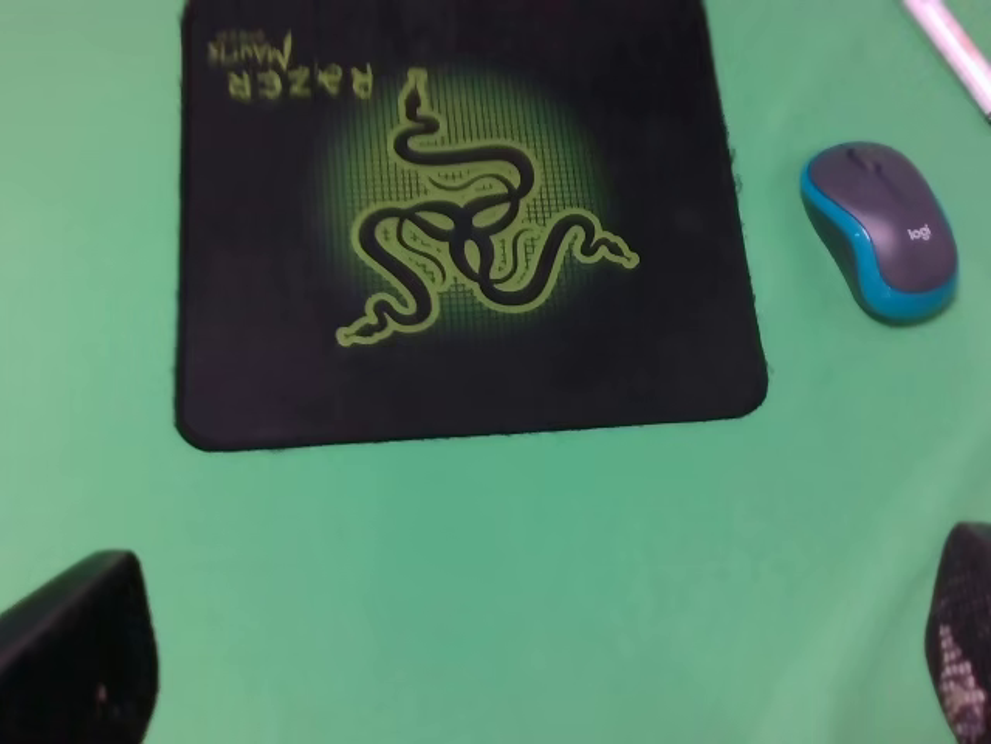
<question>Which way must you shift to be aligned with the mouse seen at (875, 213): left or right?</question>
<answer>Pretty sure it's right.</answer>
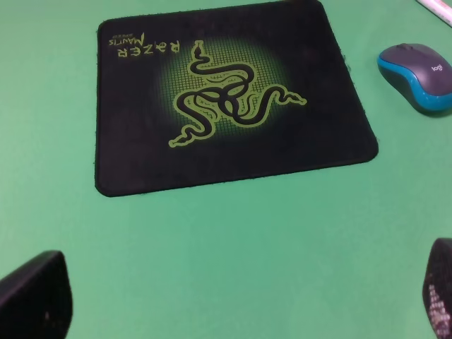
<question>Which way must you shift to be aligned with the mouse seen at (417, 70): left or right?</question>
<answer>Pretty sure it's right.</answer>
